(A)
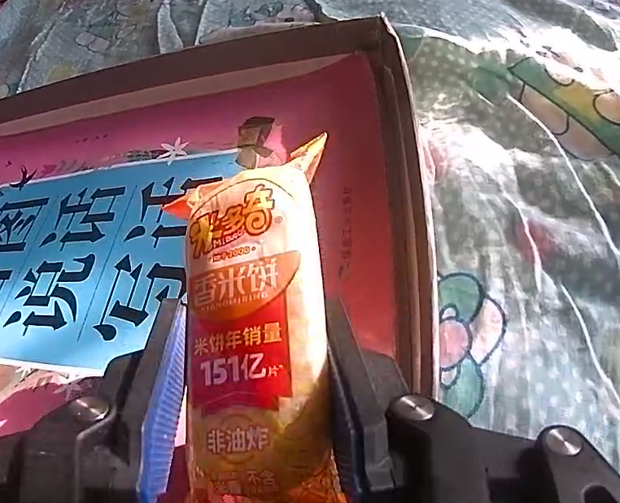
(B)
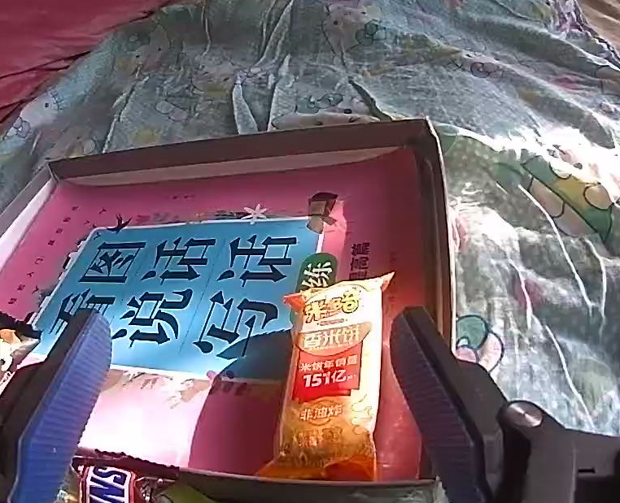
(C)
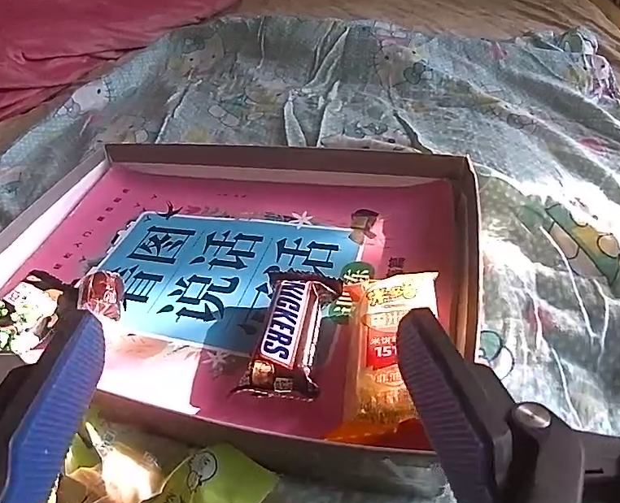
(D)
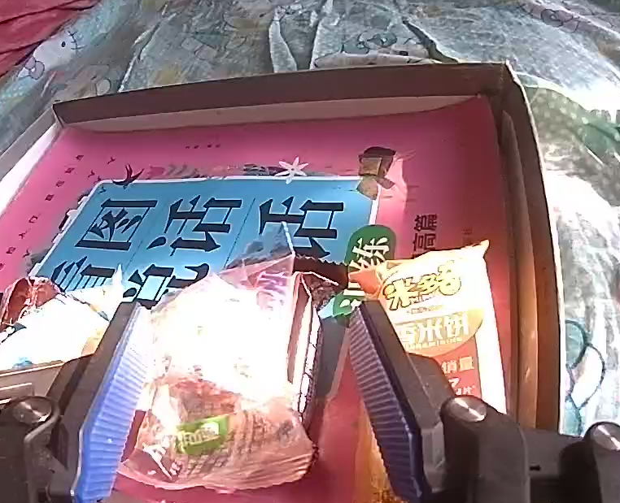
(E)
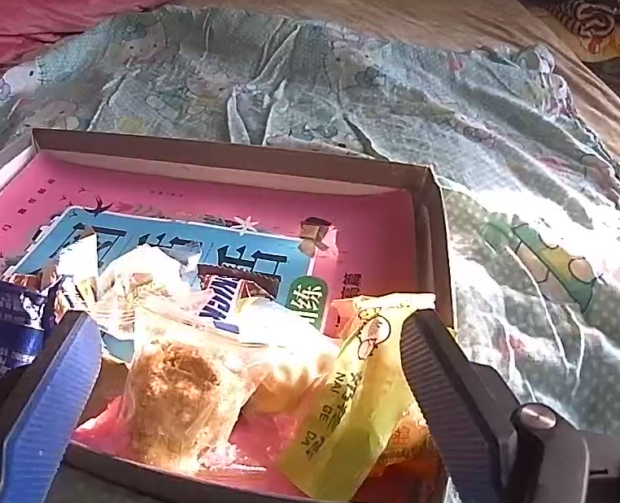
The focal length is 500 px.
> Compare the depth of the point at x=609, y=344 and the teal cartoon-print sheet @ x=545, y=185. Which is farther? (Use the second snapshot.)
That would be the teal cartoon-print sheet @ x=545, y=185.
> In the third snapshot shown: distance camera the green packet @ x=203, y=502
Estimated at 17.5 cm.
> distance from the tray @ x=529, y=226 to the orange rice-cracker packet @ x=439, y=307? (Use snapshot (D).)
5.7 cm or so.
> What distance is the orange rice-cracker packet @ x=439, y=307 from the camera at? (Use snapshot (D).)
Somewhere near 14.3 cm.
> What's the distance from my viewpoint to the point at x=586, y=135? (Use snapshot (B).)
31.8 cm from the camera.
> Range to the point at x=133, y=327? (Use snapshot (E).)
Close to 18.8 cm.
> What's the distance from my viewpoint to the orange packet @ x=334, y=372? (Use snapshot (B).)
18.3 cm, roughly.
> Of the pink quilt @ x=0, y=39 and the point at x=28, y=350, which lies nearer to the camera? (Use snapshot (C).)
Looks like the point at x=28, y=350.
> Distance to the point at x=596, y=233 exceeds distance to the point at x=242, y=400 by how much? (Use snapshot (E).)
It's 16.5 cm farther away.
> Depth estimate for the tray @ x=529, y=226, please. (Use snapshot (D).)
About 17.2 cm.
